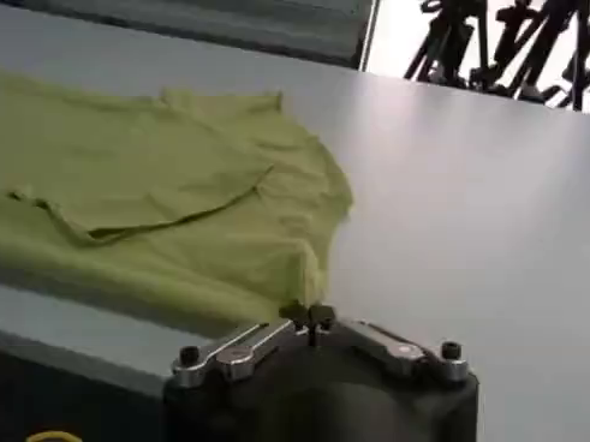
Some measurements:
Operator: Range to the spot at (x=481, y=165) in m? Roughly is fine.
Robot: approximately 0.43 m
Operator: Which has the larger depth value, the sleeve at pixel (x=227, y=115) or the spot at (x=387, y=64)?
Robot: the spot at (x=387, y=64)
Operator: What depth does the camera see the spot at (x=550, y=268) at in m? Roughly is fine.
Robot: approximately 0.30 m
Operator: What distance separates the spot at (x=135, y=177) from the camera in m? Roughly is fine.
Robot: approximately 0.34 m
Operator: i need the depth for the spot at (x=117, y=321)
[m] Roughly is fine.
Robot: approximately 0.23 m
